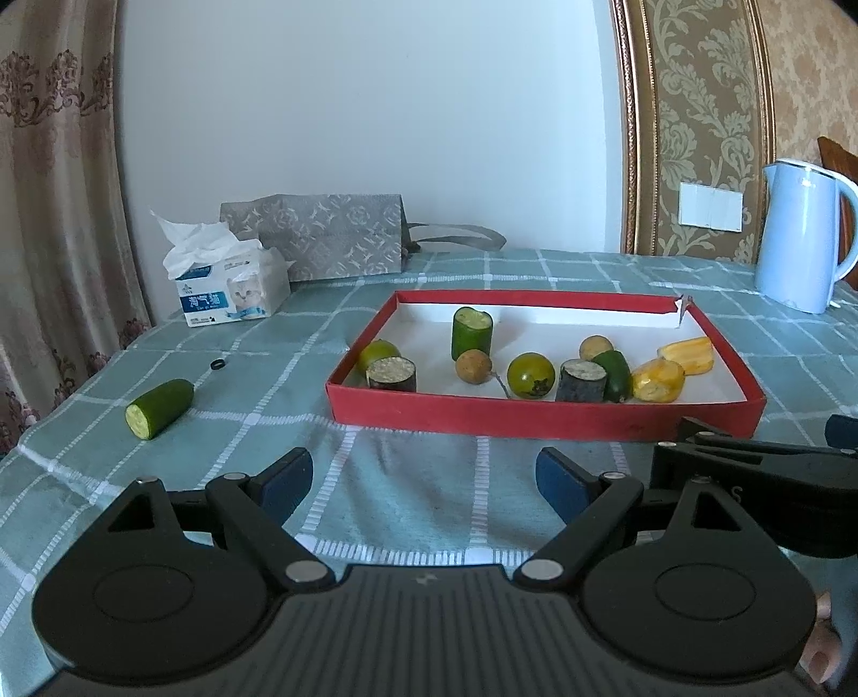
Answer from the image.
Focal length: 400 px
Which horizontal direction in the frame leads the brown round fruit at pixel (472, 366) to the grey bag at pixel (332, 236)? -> left
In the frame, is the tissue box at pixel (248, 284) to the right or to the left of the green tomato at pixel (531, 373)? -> left
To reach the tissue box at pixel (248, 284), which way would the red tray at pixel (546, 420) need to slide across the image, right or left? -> left
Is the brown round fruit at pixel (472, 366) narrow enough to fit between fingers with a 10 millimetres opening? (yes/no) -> no
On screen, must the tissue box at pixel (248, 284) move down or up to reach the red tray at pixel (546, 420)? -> down
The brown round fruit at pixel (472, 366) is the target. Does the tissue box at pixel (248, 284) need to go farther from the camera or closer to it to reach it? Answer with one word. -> closer
